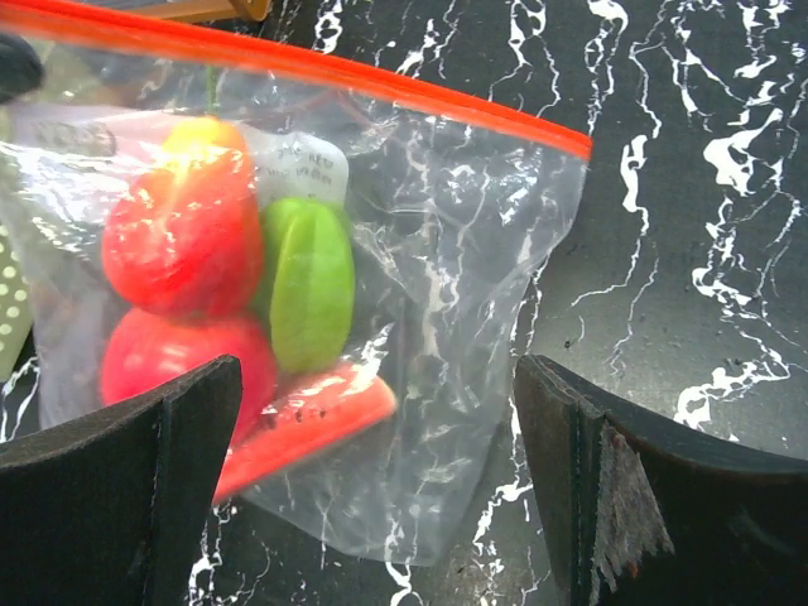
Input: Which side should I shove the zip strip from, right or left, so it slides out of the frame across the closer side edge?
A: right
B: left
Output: A
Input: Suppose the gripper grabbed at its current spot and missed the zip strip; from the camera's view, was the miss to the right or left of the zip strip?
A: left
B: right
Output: B
